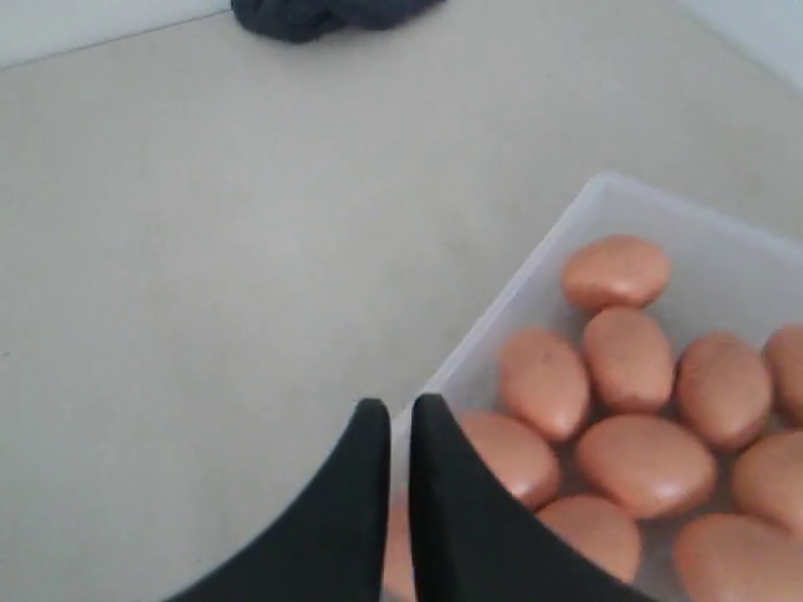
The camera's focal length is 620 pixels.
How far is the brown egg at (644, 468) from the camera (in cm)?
26.8
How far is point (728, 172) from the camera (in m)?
0.43
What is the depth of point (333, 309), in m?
0.39
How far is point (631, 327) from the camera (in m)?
0.30
